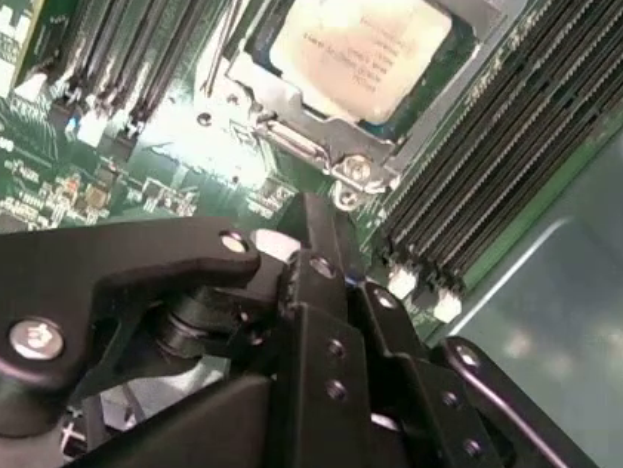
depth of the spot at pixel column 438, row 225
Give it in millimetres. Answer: 214
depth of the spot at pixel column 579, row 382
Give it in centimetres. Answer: 17
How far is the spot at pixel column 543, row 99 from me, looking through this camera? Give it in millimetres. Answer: 194
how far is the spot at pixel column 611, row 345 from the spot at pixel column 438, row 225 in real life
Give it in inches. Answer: 3
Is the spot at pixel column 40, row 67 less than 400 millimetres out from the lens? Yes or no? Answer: Yes
